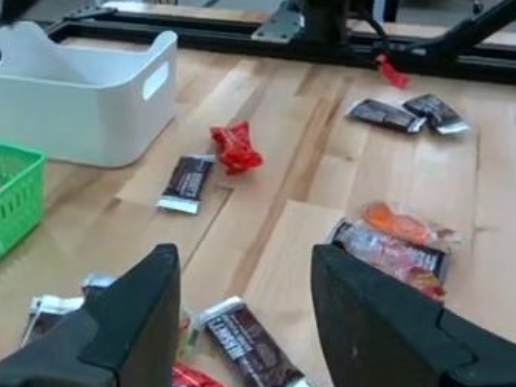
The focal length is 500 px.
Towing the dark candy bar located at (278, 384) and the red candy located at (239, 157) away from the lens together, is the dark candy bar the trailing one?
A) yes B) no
A
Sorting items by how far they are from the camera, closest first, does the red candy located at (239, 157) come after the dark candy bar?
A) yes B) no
A
